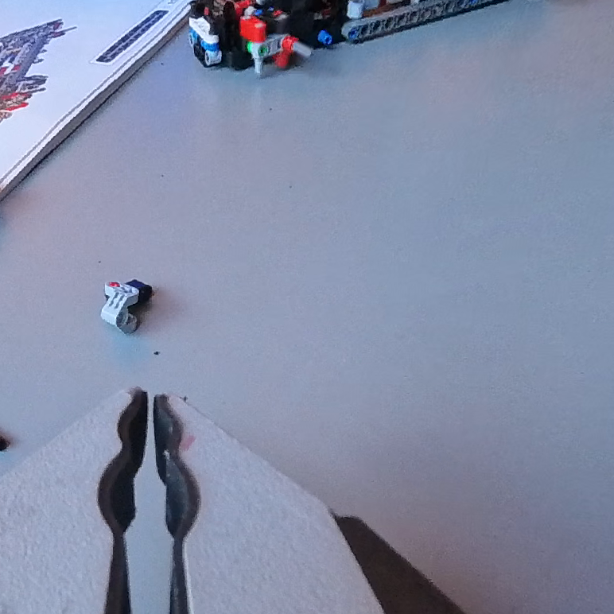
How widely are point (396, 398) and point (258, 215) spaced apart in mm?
123

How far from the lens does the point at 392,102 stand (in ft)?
1.31

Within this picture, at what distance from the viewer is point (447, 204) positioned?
0.33 meters

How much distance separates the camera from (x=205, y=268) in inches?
11.35

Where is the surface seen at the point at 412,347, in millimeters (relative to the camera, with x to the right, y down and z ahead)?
(36, 18, 255)

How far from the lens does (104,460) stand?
0.10m

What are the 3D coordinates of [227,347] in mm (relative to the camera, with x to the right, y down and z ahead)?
(-32, 16, 252)

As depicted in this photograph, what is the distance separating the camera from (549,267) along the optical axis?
0.958ft

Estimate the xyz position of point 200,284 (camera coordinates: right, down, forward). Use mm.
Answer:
(-47, -8, 280)

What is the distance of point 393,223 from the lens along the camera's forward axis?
31.4cm

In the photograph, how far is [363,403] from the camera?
0.763ft

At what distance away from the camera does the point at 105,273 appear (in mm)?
284

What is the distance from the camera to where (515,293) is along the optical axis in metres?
0.28
